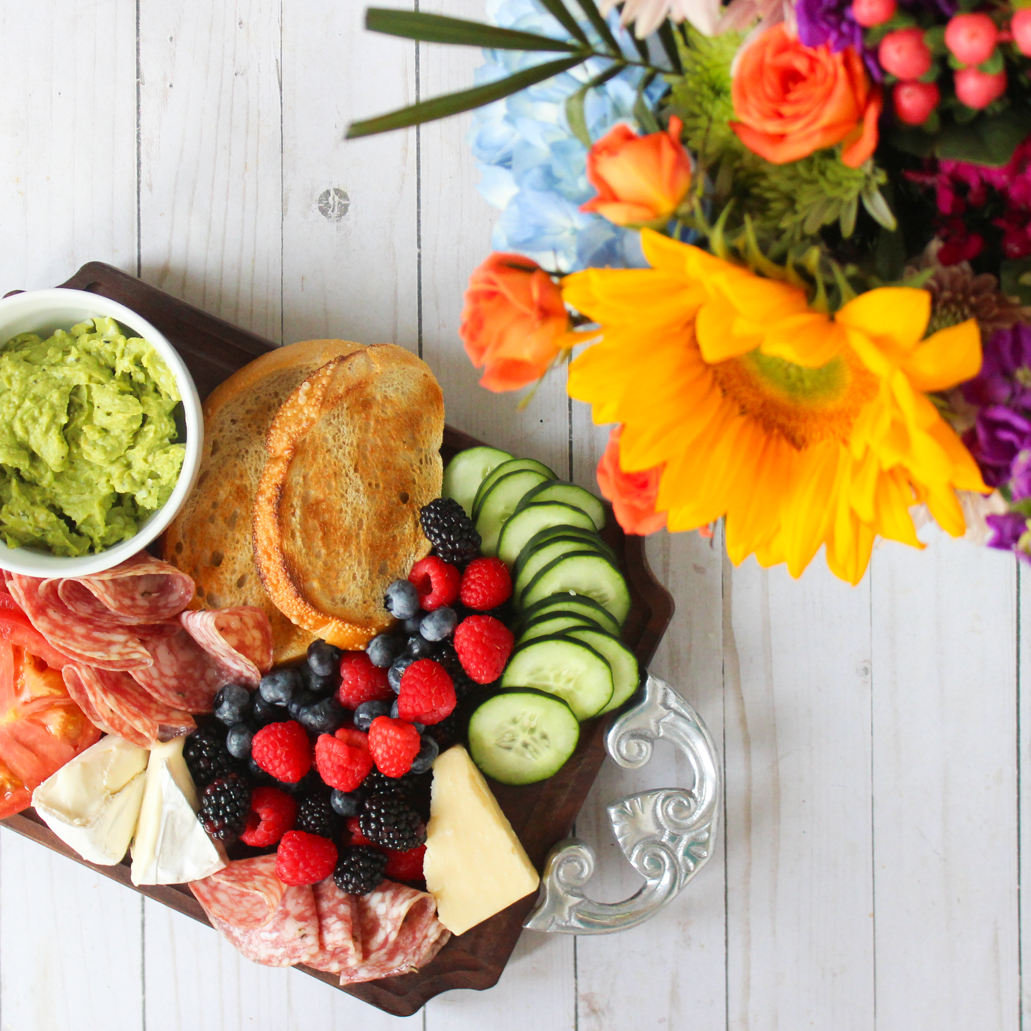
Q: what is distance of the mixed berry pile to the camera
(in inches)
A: around 18.5 in
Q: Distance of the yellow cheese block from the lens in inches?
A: around 18.5 in
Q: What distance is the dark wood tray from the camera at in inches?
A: around 19.3 in
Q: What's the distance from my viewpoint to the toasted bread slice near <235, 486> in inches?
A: around 19.2 in
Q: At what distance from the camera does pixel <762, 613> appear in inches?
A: around 20.9 in
